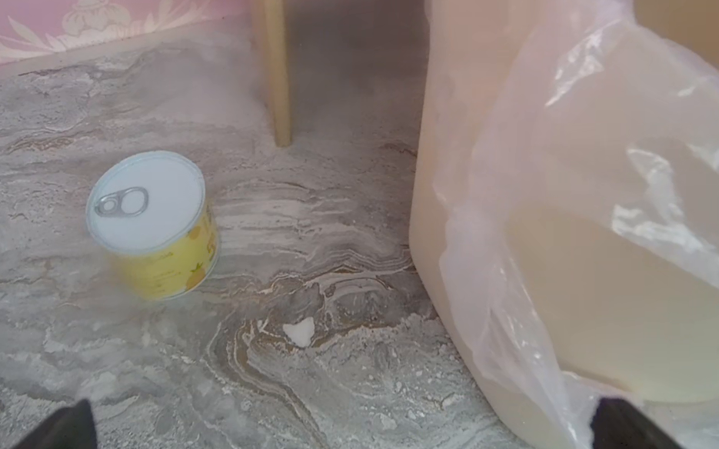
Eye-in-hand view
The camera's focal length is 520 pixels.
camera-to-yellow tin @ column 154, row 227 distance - 326 mm
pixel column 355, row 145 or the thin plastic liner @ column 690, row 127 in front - the thin plastic liner @ column 690, row 127
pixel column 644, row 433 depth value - 90 mm
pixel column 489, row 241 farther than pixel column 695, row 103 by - 63 mm
